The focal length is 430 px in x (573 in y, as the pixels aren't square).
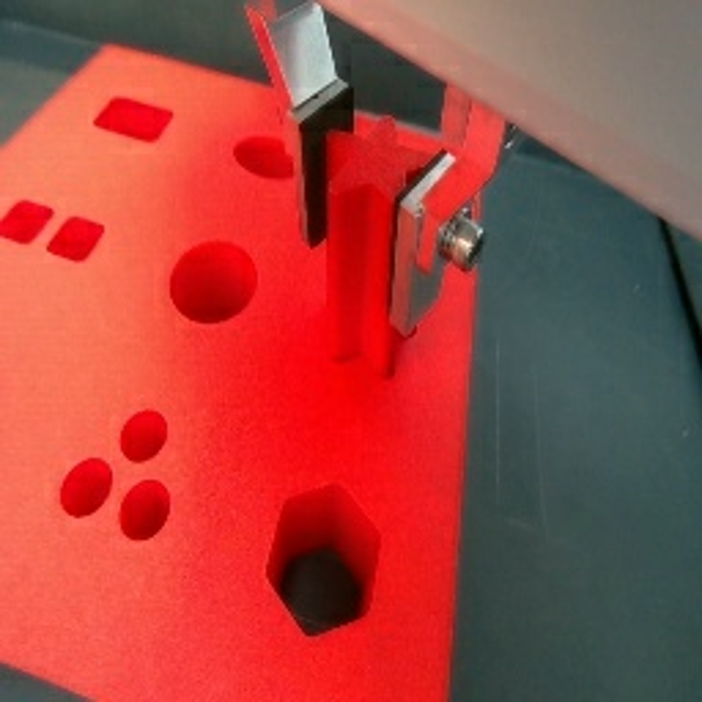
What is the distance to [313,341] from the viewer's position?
16.6 centimetres

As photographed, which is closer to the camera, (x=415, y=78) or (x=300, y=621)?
(x=300, y=621)

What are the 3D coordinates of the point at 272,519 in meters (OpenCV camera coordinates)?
(-0.022, 0.039, 0.133)

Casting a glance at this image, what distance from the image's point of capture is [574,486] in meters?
0.20

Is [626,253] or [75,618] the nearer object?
[75,618]

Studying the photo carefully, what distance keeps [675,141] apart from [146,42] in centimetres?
38.5

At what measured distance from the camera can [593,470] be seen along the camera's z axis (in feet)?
0.68

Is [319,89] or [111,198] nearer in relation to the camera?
[319,89]

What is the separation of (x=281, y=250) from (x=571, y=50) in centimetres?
13.9

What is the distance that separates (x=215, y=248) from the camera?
18.7 cm

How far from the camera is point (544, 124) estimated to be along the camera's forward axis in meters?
0.07

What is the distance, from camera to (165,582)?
0.12 m

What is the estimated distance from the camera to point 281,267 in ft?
0.60

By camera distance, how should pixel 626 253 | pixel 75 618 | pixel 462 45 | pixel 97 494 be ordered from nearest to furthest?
pixel 462 45 → pixel 75 618 → pixel 97 494 → pixel 626 253

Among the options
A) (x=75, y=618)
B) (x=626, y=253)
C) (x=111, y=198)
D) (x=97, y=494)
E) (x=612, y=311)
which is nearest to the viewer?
(x=75, y=618)

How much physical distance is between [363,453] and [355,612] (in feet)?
0.18

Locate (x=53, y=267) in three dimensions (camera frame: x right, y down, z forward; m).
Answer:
(-0.117, -0.025, 0.171)

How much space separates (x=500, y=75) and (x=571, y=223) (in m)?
0.26

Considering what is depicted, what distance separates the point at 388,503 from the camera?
0.457ft

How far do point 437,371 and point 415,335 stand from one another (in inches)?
0.57

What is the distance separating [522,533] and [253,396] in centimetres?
12.8

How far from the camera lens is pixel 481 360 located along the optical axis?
23.2 centimetres

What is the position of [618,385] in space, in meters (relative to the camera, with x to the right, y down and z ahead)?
(0.151, 0.014, 0.233)
